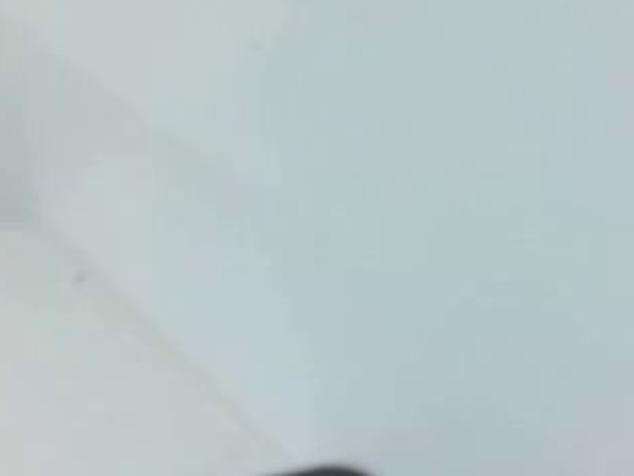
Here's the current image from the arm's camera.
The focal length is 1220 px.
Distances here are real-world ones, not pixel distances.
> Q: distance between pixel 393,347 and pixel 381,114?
6.4 inches.
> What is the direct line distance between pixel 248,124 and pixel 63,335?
10.3 inches.
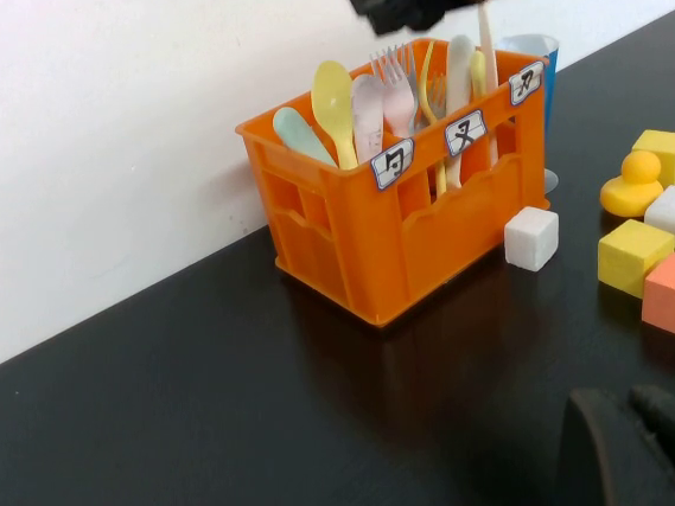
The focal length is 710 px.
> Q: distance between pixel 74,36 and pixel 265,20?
6.4 inches.
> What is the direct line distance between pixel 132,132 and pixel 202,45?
3.6 inches.
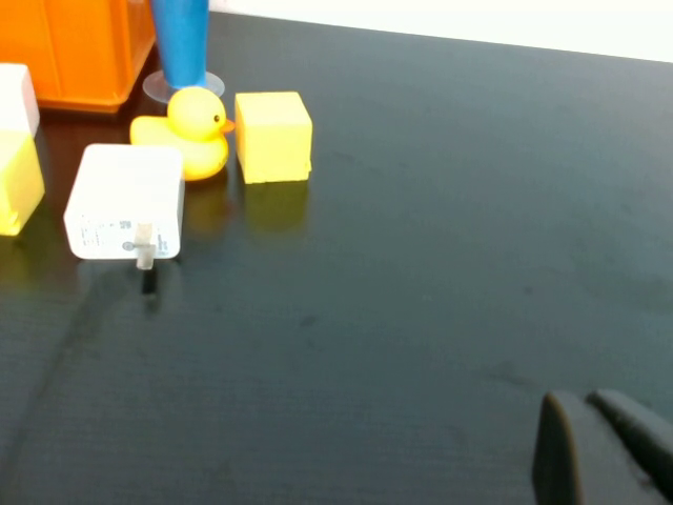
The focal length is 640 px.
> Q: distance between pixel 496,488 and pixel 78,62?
12.9 inches.
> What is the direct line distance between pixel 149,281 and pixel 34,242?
2.4 inches.
